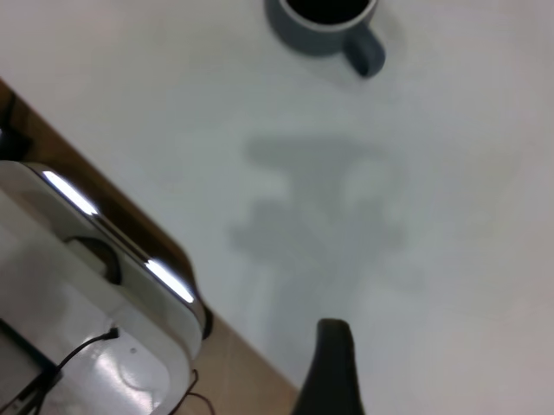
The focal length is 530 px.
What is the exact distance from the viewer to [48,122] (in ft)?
1.612

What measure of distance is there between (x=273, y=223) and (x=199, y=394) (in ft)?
3.651

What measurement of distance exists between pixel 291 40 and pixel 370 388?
1.124 feet

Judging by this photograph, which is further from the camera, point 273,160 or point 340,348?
point 273,160

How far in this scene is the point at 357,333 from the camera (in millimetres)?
519

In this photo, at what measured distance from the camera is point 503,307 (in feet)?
1.719

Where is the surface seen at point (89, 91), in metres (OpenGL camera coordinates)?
(-0.168, 0.112, -0.489)

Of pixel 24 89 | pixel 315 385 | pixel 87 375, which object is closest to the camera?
pixel 315 385

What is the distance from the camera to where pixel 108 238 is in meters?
1.021

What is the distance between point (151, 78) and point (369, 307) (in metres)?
0.302

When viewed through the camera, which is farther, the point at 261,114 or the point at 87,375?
the point at 87,375

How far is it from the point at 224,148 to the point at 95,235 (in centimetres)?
60.2

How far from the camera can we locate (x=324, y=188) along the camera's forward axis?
507 millimetres

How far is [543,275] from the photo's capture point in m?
0.523

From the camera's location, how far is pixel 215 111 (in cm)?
49.6

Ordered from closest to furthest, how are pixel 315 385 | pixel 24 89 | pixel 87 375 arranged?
pixel 315 385 < pixel 24 89 < pixel 87 375

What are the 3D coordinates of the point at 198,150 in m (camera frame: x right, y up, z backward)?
(-0.070, 0.058, -0.498)

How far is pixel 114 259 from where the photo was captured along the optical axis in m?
1.013

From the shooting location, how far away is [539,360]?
53.0 centimetres

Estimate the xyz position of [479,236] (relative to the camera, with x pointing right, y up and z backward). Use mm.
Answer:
(202, -24, -517)

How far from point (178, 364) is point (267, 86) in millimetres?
499

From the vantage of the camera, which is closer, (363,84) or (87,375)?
(363,84)

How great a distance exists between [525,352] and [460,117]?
243 millimetres
